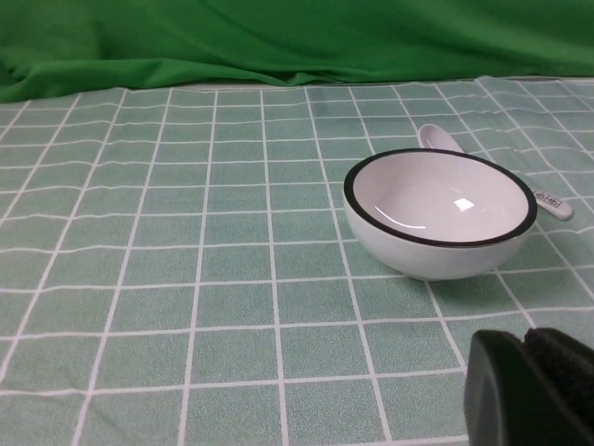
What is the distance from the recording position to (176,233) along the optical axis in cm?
38.8

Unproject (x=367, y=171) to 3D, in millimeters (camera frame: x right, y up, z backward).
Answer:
(46, 33, -362)

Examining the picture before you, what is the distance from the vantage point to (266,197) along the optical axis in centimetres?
42.7

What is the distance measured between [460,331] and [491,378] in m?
0.22

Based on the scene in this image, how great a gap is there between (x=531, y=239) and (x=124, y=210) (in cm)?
28.9

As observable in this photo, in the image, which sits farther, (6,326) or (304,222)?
(304,222)

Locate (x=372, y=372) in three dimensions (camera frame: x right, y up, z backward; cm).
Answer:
(3.9, -7.7, -28.8)

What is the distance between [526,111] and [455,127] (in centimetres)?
8.7

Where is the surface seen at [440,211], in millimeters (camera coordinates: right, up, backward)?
(95, 8, -369)

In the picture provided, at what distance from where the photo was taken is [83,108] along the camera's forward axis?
0.56 meters

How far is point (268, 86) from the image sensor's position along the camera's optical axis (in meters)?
0.61

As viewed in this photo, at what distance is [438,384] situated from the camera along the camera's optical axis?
0.28 metres

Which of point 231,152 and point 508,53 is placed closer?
point 231,152

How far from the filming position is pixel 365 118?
0.55 meters

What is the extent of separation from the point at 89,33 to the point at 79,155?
17.8cm

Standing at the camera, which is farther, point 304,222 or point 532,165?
point 532,165

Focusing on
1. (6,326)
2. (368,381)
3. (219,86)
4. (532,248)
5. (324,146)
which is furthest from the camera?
(219,86)

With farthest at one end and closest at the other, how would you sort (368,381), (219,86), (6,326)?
(219,86)
(6,326)
(368,381)

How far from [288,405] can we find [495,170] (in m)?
0.20

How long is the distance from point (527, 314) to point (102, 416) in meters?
0.24

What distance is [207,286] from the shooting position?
13.51 inches

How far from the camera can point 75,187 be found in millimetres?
435

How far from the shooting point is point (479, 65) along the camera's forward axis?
63.3cm
